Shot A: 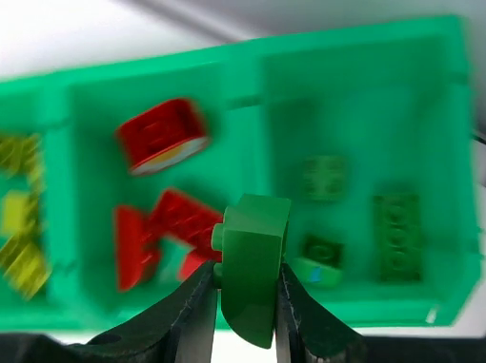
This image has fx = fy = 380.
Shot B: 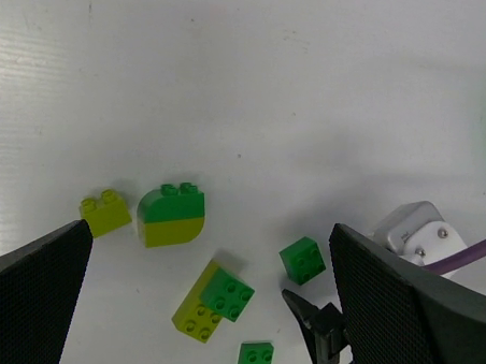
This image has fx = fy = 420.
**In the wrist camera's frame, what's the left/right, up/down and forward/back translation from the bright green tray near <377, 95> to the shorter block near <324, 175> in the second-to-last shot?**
left 4cm, down 6cm and forward 0cm

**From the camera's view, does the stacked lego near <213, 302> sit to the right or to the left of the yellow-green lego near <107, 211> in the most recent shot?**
right

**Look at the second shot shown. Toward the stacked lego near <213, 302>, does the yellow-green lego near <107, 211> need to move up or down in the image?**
down

